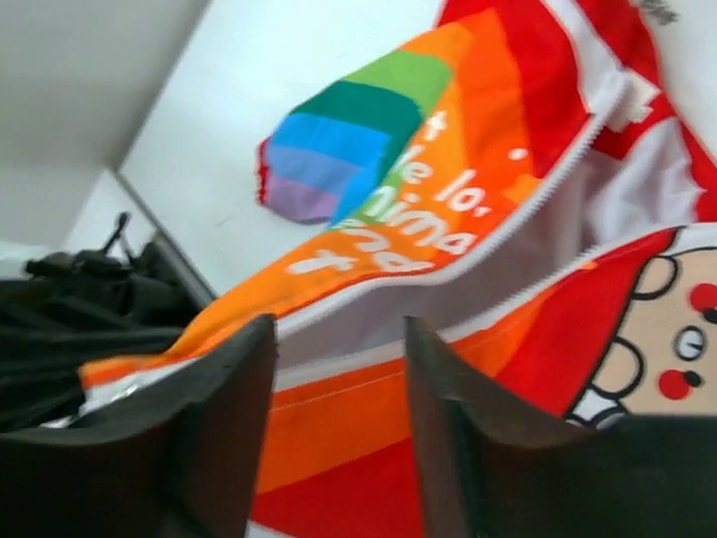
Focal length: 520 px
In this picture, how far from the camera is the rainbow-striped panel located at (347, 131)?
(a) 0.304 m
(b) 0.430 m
(b)
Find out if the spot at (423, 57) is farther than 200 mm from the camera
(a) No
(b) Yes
(b)
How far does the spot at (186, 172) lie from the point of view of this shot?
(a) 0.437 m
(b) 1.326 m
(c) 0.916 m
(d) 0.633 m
(d)
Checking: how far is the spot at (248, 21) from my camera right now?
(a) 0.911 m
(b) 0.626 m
(b)
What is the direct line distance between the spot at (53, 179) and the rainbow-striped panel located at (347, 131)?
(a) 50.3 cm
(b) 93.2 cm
(a)
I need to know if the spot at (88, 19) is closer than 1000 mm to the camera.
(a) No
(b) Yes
(b)
